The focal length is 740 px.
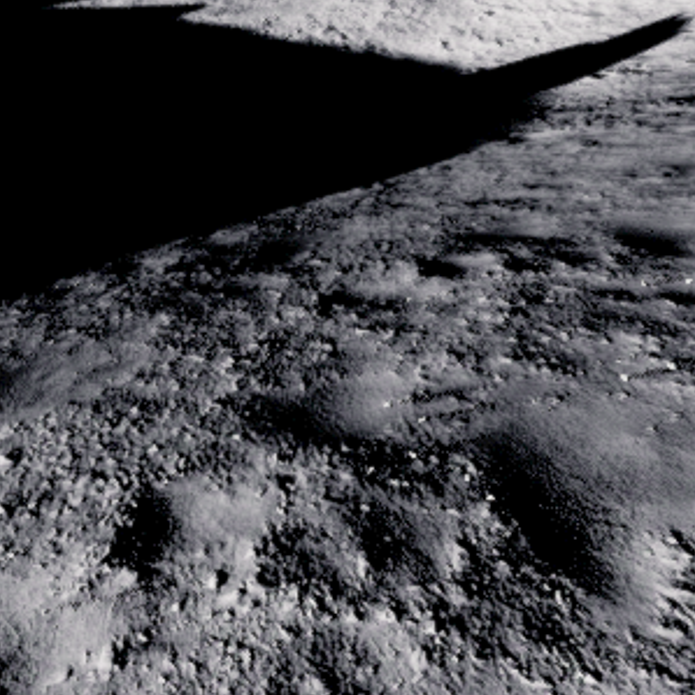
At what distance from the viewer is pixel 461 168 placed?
1388 cm

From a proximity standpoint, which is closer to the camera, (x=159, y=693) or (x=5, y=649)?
(x=159, y=693)

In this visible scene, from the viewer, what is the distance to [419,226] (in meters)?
9.11

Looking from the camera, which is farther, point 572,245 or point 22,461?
point 572,245

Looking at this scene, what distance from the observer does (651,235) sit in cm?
700

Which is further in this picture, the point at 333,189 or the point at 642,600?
the point at 333,189

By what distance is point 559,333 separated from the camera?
206 inches

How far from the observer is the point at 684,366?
4.53 m

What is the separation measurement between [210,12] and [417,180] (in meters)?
42.4

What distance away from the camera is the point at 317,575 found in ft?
10.9

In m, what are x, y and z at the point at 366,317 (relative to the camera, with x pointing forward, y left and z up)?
(6.16, -0.15, 0.27)

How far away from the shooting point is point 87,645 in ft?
10.5

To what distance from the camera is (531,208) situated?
9.17 meters

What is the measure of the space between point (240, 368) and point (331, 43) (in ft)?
118

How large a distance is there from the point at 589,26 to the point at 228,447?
107 ft

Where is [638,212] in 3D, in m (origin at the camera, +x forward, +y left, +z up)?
(8.00, -3.13, 1.47)

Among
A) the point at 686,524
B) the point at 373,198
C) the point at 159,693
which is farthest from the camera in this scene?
the point at 373,198

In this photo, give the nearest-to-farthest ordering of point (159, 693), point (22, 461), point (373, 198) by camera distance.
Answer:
point (159, 693)
point (22, 461)
point (373, 198)

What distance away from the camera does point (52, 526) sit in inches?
157

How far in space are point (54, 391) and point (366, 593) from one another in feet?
11.0

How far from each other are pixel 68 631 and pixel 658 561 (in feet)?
8.24

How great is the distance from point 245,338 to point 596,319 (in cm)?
275

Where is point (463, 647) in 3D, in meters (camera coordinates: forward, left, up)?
(2.90, -0.44, -1.13)
